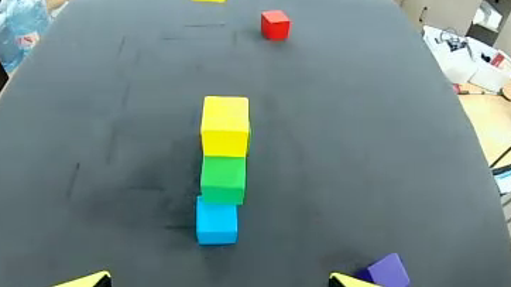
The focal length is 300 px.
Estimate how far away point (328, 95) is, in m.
0.326
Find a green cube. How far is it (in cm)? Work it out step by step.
Location: (222, 173)
Endpoints: (222, 202), (223, 157)
Span in the image = √((223 - 222)² + (202 - 157)²) = 45 px
Actual span ≈ 3.3 cm
Distance = focal length × actual span / span in the image = 300 × 3.3 / 45 = 22.0 cm
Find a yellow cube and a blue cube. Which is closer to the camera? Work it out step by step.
Yellow cube: at (225, 113), depth ≈ 19.6 cm
Blue cube: at (215, 219), depth ≈ 21.9 cm
Comparison: 19.6 < 21.9
Closer: yellow cube
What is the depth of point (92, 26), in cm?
42.9
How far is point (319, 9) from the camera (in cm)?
43.6
